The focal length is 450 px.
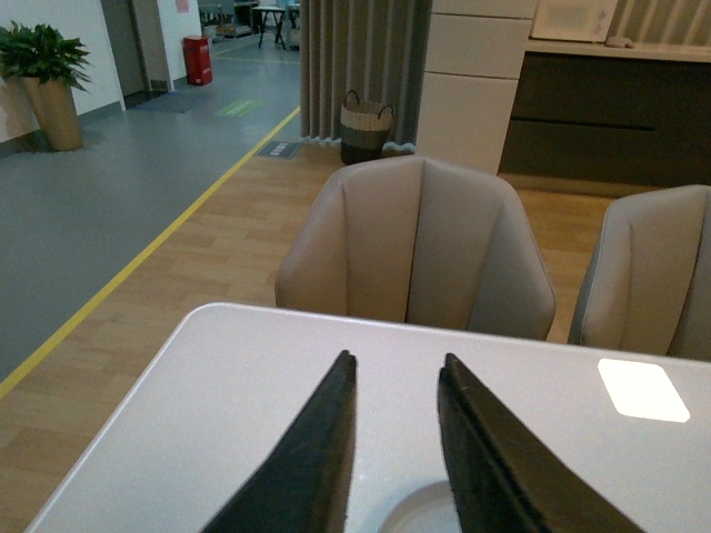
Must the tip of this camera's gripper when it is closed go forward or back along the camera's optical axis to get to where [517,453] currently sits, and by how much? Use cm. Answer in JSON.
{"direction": "back", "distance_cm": 3.4}

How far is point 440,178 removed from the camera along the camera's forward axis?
0.790 meters

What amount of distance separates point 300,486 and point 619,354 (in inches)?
27.97

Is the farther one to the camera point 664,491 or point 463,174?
point 463,174

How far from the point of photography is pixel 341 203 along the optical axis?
790 millimetres

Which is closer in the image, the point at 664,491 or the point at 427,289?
the point at 664,491

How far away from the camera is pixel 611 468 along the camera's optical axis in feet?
1.598

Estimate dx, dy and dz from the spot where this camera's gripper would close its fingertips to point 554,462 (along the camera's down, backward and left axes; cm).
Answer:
(0.8, 3.4, -2.2)

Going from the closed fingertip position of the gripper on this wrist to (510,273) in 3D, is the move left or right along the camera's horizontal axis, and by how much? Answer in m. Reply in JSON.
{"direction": "right", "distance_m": 0.256}

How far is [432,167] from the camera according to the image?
797 mm

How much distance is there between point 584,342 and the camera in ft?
2.238

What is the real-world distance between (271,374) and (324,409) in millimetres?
543

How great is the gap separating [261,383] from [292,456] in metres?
0.541

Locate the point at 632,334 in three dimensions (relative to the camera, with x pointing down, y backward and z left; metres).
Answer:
(0.109, -0.768, -0.486)

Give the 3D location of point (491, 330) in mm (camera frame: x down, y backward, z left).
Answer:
(104, -793, -245)

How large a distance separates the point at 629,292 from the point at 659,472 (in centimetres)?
34.0

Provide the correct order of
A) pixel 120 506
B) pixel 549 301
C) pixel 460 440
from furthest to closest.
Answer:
pixel 549 301
pixel 120 506
pixel 460 440

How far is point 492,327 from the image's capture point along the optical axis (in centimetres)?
79.0

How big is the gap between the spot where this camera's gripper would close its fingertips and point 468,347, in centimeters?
58.5

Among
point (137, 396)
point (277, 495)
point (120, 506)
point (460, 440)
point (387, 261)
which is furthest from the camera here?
point (387, 261)

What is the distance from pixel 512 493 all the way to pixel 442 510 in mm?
411

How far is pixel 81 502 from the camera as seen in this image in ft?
1.436

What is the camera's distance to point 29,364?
1566 mm

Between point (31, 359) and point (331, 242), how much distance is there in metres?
1.436

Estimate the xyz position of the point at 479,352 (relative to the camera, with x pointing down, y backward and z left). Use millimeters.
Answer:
(117, -647, -182)

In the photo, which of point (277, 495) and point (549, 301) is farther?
point (549, 301)

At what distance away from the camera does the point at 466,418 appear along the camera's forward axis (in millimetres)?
79
